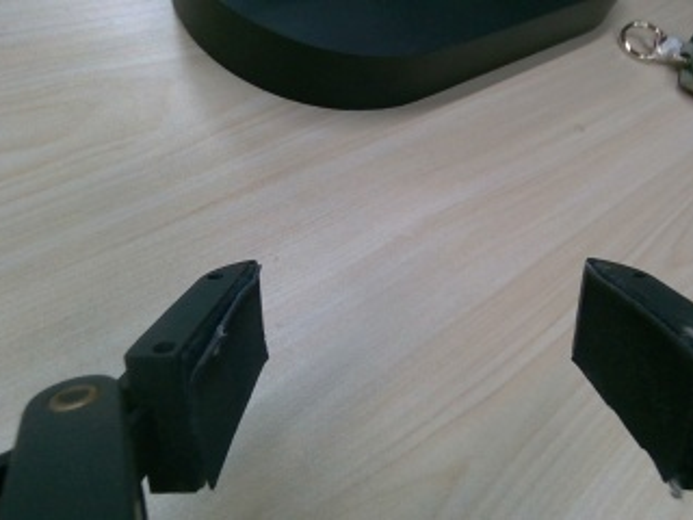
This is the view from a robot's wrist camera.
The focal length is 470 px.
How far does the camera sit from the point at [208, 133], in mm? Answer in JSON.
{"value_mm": 186}
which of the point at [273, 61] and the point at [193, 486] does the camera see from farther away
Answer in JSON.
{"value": "point at [273, 61]"}
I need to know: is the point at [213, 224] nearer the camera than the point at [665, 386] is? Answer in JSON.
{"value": false}
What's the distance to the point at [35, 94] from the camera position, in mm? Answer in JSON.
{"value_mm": 179}
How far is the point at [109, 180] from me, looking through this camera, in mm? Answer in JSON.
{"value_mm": 168}
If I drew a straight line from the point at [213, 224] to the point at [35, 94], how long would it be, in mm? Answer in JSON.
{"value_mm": 85}
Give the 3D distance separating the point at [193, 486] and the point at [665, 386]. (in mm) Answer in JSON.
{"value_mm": 74}
